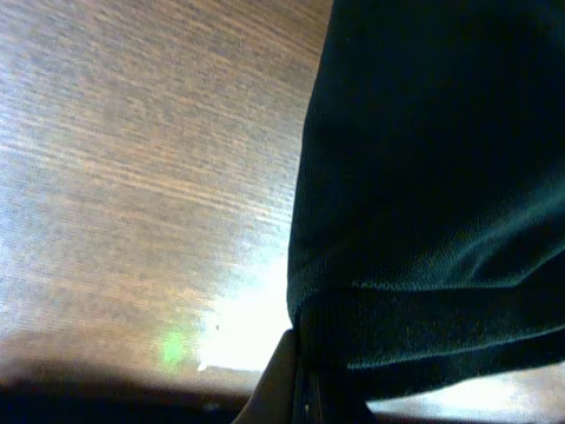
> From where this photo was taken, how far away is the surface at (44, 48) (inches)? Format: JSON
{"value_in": 5.0}
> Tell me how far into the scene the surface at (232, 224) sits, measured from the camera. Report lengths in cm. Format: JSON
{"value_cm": 17.3}
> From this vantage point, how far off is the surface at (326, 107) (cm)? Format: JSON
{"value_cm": 14.2}
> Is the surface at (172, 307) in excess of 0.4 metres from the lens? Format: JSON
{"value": false}
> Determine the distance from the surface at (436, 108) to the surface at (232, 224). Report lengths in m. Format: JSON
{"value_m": 0.099}
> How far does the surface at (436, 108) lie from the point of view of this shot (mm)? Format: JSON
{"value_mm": 148}
